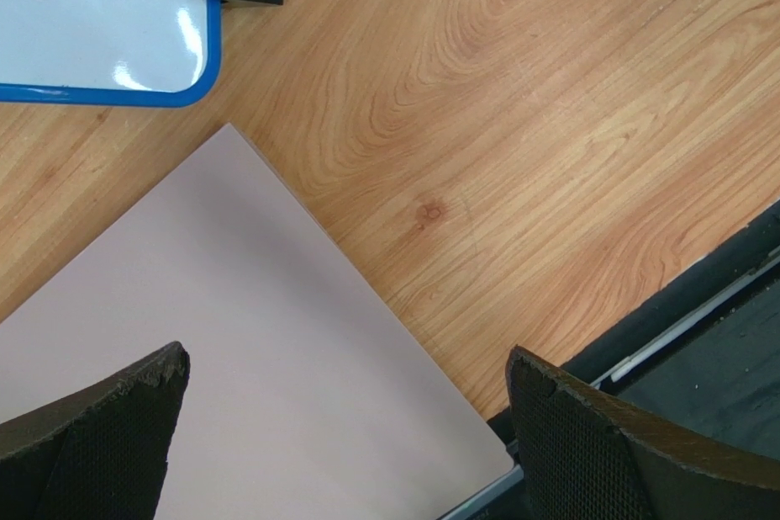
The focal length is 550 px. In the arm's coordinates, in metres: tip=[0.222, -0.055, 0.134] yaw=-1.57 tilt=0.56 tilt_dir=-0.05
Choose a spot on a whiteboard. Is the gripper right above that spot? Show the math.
Whiteboard: pixel (334, 444)
Where the gripper would land: (338, 254)
Gap right in the image ~ -0.001 m
Gap up in the image ~ -0.112 m
Image right, in the arm's axes = (cos(yaw), sin(yaw)) = (cos(-1.57), sin(-1.57)) = (0.001, -1.000)
Image up, in the arm's axes = (-sin(yaw), cos(yaw)) = (1.000, 0.001)
Move = gap right * image right + gap up * image up = -0.001 * (0.001, -1.000) + (-0.112) * (1.000, 0.001) = (-0.112, 0.001) m
Goal = tip + move = (0.222, -0.055) + (-0.112, 0.001) = (0.110, -0.054) m
Length of the move = sqrt((-0.112)**2 + 0.001**2) = 0.112 m
Lined up (within 0.02 m)? 0.112 >= 0.02, so no
